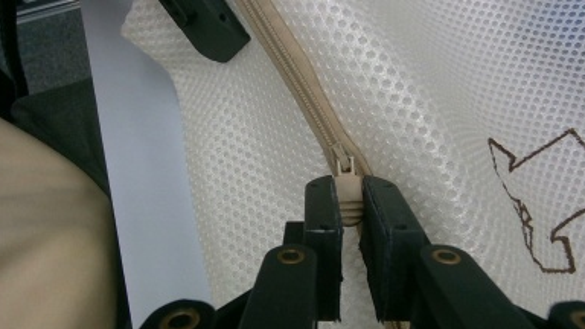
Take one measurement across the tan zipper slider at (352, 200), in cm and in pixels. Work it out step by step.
Real size: about 1.7 cm
Opposite edges: (346, 167), (356, 222)
Apparent size = sqrt((356 - 346)^2 + (222 - 167)^2) = 56 px
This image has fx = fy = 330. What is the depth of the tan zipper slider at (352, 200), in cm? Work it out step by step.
Depth = focal length * real size / apparent size = 330 * 1.7 / 56 = 10.0 cm
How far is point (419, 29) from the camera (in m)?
0.176
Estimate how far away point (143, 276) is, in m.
0.146
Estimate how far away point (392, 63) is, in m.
0.111
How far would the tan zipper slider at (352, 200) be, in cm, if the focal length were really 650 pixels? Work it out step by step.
Depth = focal length * real size / apparent size = 650 * 1.7 / 56 = 19.7 cm
